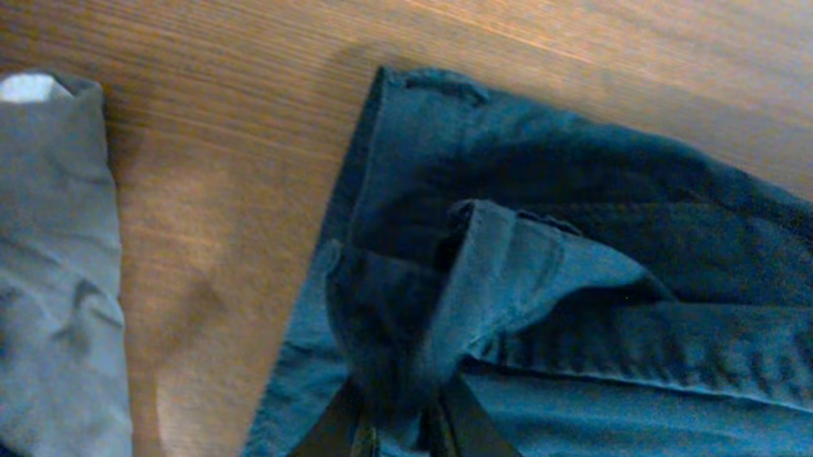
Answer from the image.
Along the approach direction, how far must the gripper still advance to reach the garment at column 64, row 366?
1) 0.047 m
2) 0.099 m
1
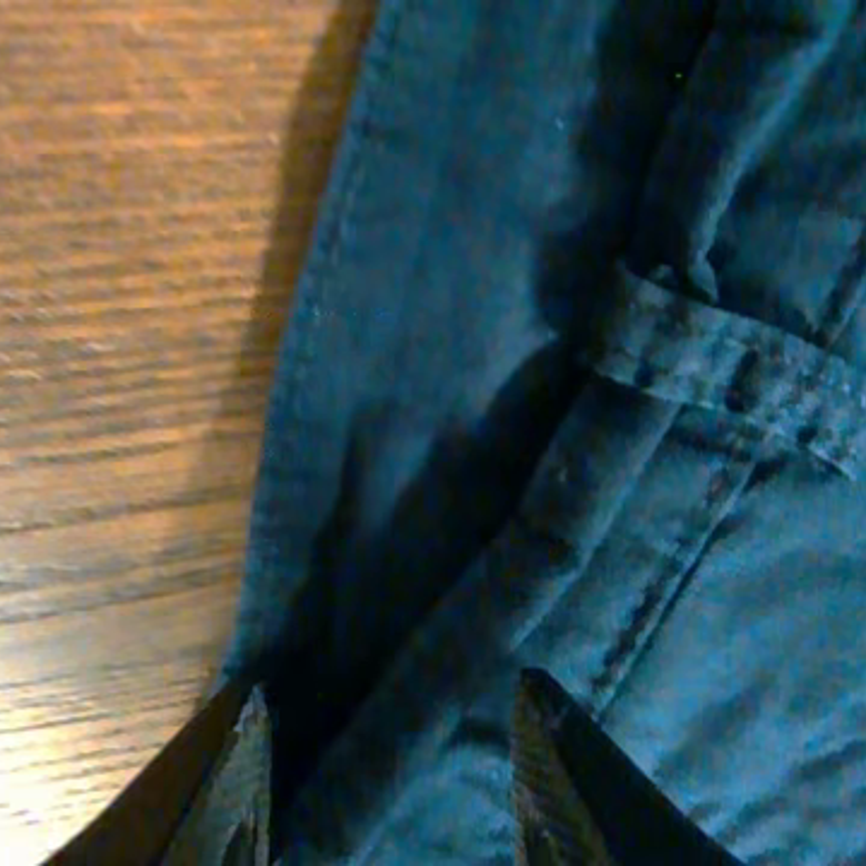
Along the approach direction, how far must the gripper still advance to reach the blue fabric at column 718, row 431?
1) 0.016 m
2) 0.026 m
2
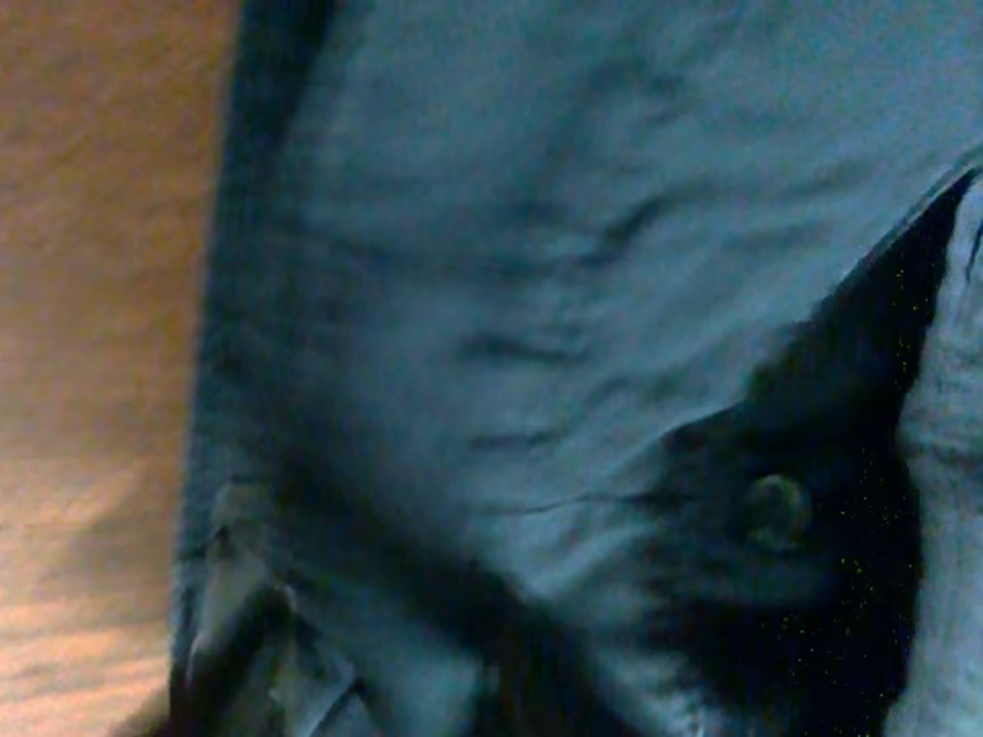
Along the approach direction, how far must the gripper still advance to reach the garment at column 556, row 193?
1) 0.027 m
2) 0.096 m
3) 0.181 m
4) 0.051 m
4
